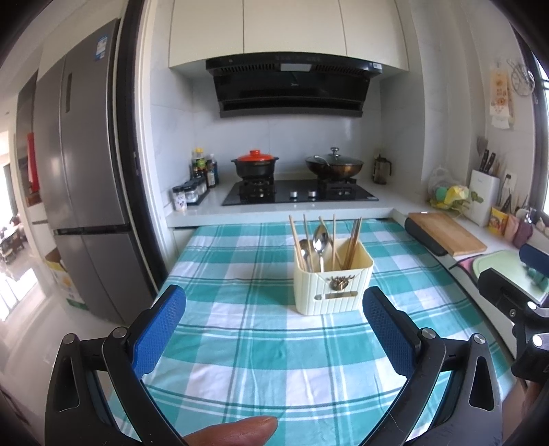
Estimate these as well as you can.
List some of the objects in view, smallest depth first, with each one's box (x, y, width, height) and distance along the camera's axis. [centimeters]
1. cream utensil holder: [294, 239, 80, 76]; 40.3 cm
2. metal spoon: [313, 224, 16, 48]; 47.5 cm
3. metal spoon: [299, 239, 14, 33]; 48.4 cm
4. black range hood: [206, 52, 176, 65]; 95.8 cm
5. black pot with red lid: [231, 149, 48, 30]; 99.7 cm
6. black gas stove: [222, 177, 156, 29]; 105.9 cm
7. glass kettle: [373, 155, 19, 30]; 120.2 cm

